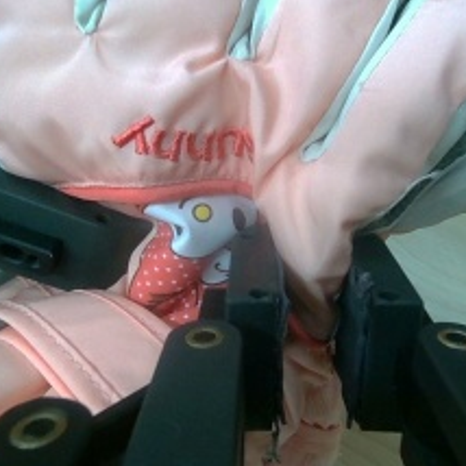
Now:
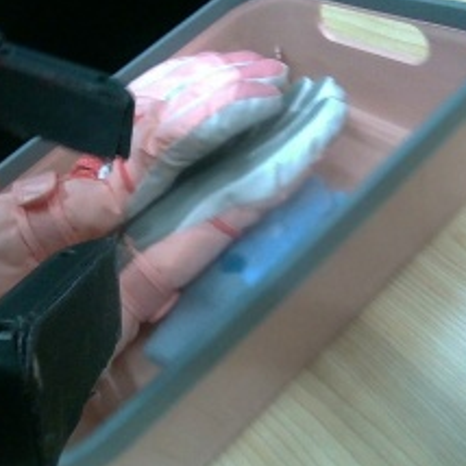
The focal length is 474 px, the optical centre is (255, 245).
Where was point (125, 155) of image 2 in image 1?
moved
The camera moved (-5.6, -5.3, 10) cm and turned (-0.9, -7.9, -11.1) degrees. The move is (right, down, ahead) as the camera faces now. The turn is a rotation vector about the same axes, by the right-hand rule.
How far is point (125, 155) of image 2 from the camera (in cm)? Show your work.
In image 1: it moved, so can't triangulate
Depth by eye ≈ 14.7 cm
